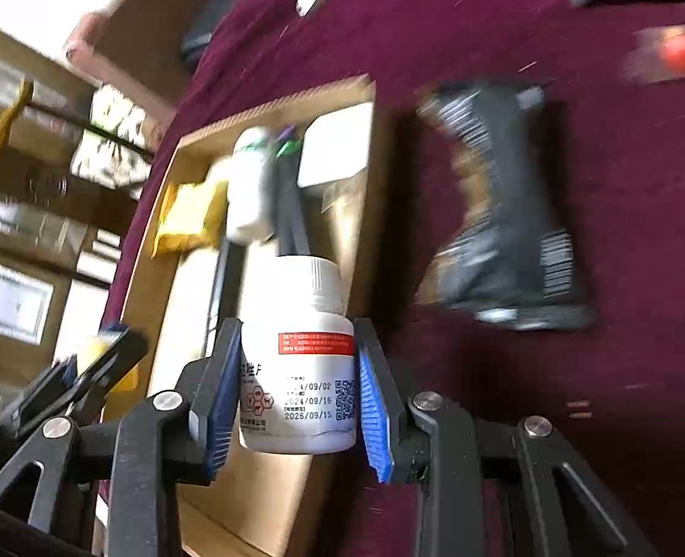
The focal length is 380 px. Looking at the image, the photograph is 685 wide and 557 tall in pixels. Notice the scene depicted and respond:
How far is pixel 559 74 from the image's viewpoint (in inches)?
6.74

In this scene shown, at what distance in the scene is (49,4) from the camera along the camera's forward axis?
148.1cm

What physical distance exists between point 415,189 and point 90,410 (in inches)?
8.45

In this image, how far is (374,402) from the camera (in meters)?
0.088

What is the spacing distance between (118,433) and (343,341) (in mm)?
64

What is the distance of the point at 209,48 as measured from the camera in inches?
16.14

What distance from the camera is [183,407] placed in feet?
0.247

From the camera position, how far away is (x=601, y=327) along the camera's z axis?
0.453ft

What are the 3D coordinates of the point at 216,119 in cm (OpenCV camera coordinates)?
(-12.7, -16.3, 34.5)

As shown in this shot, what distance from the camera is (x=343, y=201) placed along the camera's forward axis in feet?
0.744

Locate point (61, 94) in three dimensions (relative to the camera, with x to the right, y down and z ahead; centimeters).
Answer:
(-228.6, -147.5, 216.4)

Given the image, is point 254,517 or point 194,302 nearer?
point 254,517

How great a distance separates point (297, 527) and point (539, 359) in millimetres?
138

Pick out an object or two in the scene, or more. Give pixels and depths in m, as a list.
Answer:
- white bottle [298,373]: 0.099 m
- dark pouch [503,201]: 0.139 m

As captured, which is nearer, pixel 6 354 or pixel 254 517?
pixel 254 517

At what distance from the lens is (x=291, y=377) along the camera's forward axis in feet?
0.323

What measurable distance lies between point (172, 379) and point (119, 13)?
1.300 metres

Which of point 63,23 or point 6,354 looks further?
point 6,354
